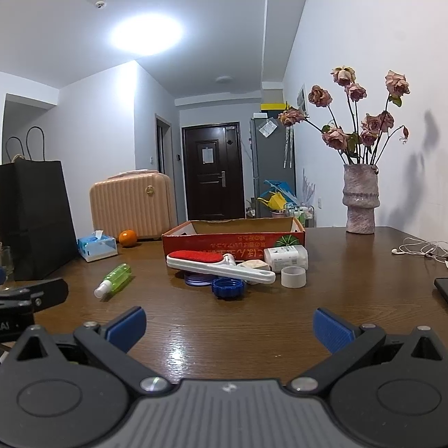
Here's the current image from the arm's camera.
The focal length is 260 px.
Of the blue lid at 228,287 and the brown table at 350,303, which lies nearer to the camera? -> The brown table
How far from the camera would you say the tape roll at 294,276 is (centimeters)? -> Approximately 42.5 centimeters
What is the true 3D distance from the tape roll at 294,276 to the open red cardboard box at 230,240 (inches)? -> Approximately 7.3 inches
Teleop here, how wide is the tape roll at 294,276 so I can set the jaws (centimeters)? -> Approximately 4.4 centimeters
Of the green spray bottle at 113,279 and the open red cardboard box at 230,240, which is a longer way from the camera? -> The open red cardboard box
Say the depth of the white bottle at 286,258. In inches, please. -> Approximately 19.1 inches
